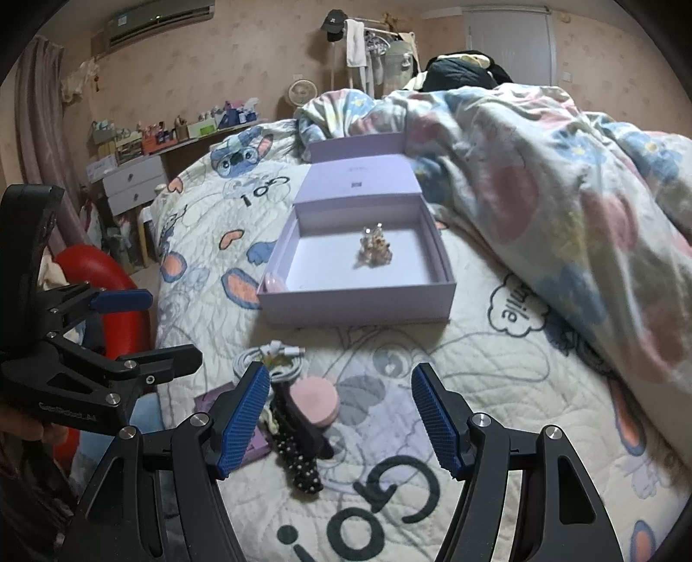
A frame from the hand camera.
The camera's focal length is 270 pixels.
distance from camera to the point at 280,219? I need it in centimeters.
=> 51.4 cm
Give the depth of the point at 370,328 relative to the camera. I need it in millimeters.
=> 309 mm
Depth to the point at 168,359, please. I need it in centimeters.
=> 12.1 cm
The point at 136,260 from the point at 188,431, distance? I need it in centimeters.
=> 184.5 cm
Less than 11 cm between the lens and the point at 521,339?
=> No
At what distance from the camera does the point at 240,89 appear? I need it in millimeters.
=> 1412 mm
